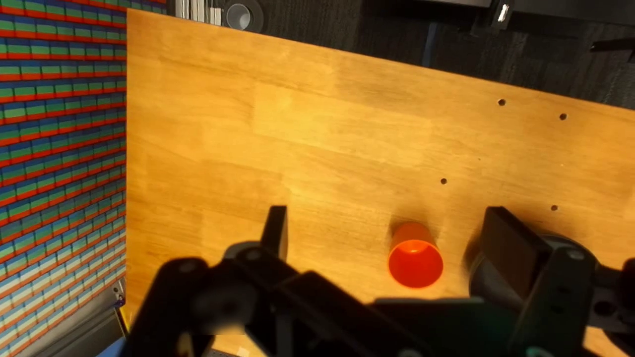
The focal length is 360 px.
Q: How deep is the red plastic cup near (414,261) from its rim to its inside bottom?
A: 7.0 cm
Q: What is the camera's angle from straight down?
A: 22 deg
